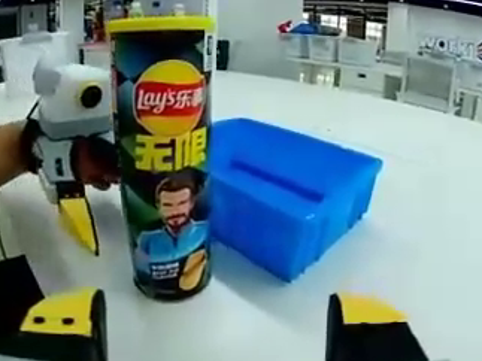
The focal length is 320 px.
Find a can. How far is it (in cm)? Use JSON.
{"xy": [163, 54], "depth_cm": 16.4}
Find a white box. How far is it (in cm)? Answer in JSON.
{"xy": [358, 52], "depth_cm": 244.7}
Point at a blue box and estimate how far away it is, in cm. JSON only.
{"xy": [288, 191], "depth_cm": 39.7}
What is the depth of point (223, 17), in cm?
301.4
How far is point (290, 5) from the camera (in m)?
3.255
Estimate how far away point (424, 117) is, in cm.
82.4
